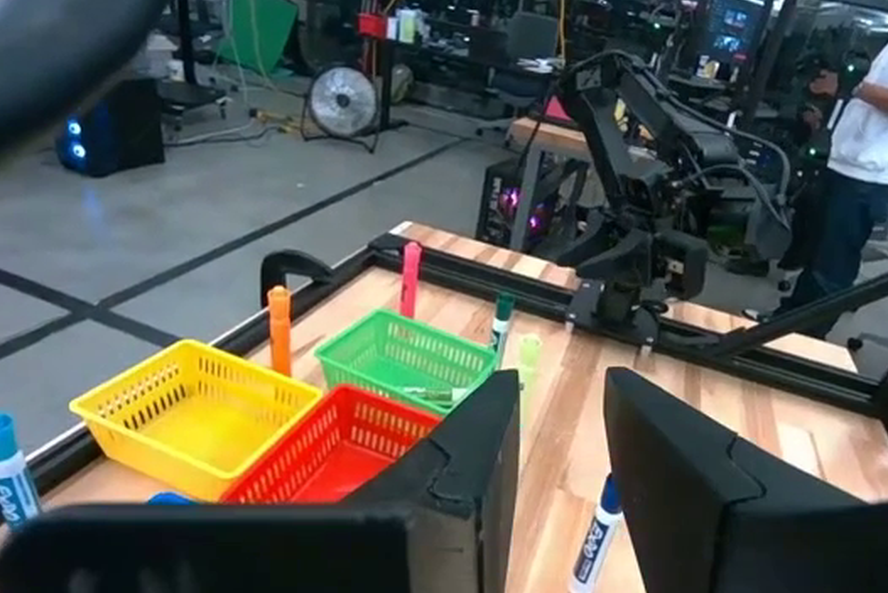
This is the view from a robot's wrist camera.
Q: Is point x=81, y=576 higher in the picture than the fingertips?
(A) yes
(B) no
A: B
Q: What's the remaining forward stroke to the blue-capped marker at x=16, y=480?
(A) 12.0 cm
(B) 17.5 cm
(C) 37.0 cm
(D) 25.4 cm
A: B
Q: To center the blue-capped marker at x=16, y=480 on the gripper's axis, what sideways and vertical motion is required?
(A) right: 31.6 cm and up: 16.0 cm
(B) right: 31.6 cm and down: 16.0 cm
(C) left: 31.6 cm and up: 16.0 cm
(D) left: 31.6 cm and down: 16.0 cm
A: D
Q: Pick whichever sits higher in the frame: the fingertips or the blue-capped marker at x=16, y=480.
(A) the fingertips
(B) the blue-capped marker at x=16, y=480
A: A
